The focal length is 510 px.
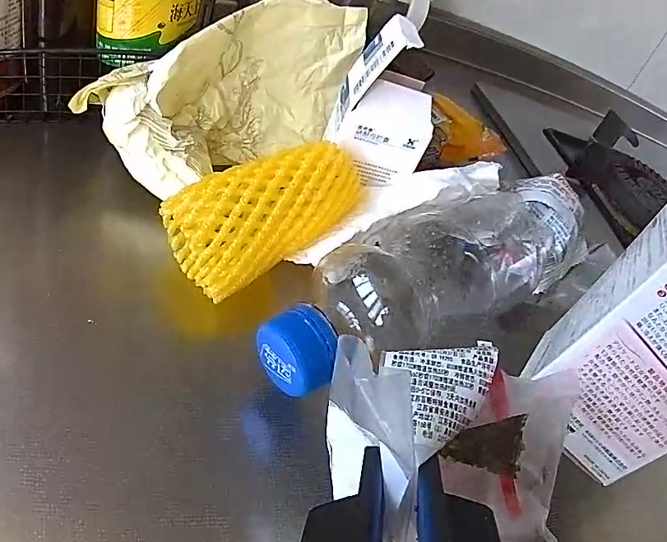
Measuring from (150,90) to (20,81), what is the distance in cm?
13.3

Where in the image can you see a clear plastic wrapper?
[468, 438]

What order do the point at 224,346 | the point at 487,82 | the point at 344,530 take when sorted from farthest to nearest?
the point at 487,82 → the point at 224,346 → the point at 344,530

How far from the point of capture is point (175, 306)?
0.221 meters

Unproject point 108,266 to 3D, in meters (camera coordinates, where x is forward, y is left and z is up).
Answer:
(0.225, 0.108, 0.004)

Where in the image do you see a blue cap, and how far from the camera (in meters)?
(293, 360), 0.170 meters

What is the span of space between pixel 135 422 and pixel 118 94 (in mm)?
165

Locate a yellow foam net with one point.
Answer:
(262, 220)

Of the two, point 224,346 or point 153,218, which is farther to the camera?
point 153,218

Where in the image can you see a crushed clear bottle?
(460,266)

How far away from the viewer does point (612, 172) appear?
1.421 ft

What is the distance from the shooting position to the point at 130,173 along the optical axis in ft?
0.809

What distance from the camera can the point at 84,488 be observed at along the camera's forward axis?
15.4 cm

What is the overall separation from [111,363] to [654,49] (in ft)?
2.634

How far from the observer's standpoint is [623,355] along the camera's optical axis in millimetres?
149

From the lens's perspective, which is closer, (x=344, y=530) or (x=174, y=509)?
(x=344, y=530)

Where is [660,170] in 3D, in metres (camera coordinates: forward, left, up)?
(0.599, -0.453, 0.157)

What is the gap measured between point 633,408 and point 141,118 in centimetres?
24.9

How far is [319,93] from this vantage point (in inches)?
11.57

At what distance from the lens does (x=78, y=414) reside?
0.173 m

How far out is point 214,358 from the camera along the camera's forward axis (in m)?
0.208
